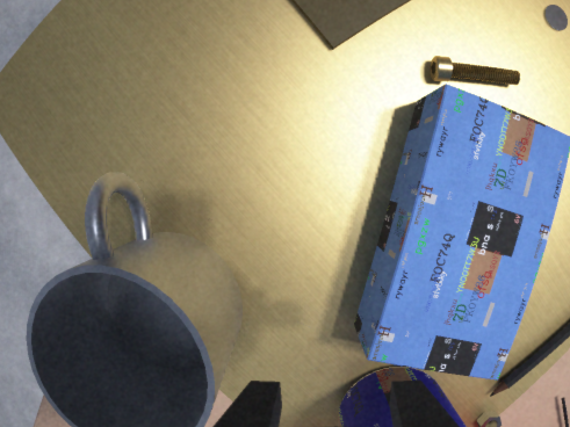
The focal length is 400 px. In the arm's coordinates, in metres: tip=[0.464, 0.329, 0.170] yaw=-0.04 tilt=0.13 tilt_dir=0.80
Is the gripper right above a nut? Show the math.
Nut: at (492, 425)
Going straight down, the gripper lands at: (312, 255)
Gap right in the image ≈ 0.132 m
Gap up in the image ≈ -0.134 m
Image right, in the arm's axes = (cos(yaw), sin(yaw)) = (cos(-0.04), sin(-0.04)) = (0.999, -0.040)
Image up, in the arm's axes = (-sin(yaw), cos(yaw)) = (0.040, 0.999)
Move = gap right * image right + gap up * image up = 0.132 * (0.999, -0.040) + (-0.134) * (0.040, 0.999) = (0.127, -0.139) m
New position = tip + move = (0.464, 0.329) + (0.127, -0.139) = (0.591, 0.190) m
Length of the move = sqrt(0.127^2 + (-0.139)^2) = 0.188 m
Lined up (within 0.02 m)? 0.188 >= 0.02, so no
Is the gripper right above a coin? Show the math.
Coin: at (555, 17)
Going straight down, the gripper lands at: (312, 255)
Gap right in the image ≈ 0.168 m
Gap up in the image ≈ 0.164 m
Image right, in the arm's axes = (cos(yaw), sin(yaw)) = (cos(-0.04), sin(-0.04)) = (0.999, -0.040)
Image up, in the arm's axes = (-sin(yaw), cos(yaw)) = (0.040, 0.999)
Move = gap right * image right + gap up * image up = 0.168 * (0.999, -0.040) + 0.164 * (0.040, 0.999) = (0.174, 0.157) m
New position = tip + move = (0.464, 0.329) + (0.174, 0.157) = (0.638, 0.486) m
Length of the move = sqrt(0.174^2 + 0.157^2) = 0.234 m
Lined up (within 0.02 m)? 0.234 >= 0.02, so no
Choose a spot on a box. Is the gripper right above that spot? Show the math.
Box: at (461, 236)
Going straight down, the gripper lands at: (312, 255)
Gap right in the image ≈ 0.070 m
Gap up in the image ≈ 0.019 m
Image right, in the arm's axes = (cos(yaw), sin(yaw)) = (cos(-0.04), sin(-0.04)) = (0.999, -0.040)
Image up, in the arm's axes = (-sin(yaw), cos(yaw)) = (0.040, 0.999)
Move = gap right * image right + gap up * image up = 0.070 * (0.999, -0.040) + 0.019 * (0.040, 0.999) = (0.071, 0.016) m
New position = tip + move = (0.464, 0.329) + (0.071, 0.016) = (0.535, 0.345) m
Length of the move = sqrt(0.071^2 + 0.016^2) = 0.073 m
Lined up (within 0.02 m)? 0.073 >= 0.02, so no
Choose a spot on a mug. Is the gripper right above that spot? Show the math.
Mug: at (131, 334)
Going straight down, the gripper lands at: (312, 255)
Gap right in the image ≈ -0.117 m
Gap up in the image ≈ -0.050 m
Image right, in the arm's axes = (cos(yaw), sin(yaw)) = (cos(-0.04), sin(-0.04)) = (0.999, -0.040)
Image up, in the arm's axes = (-sin(yaw), cos(yaw)) = (0.040, 0.999)
Move = gap right * image right + gap up * image up = -0.117 * (0.999, -0.040) + (-0.050) * (0.040, 0.999) = (-0.119, -0.045) m
New position = tip + move = (0.464, 0.329) + (-0.119, -0.045) = (0.345, 0.284) m
Length of the move = sqrt((-0.119)^2 + (-0.045)^2) = 0.127 m
Lined up (within 0.02 m)? 0.127 >= 0.02, so no
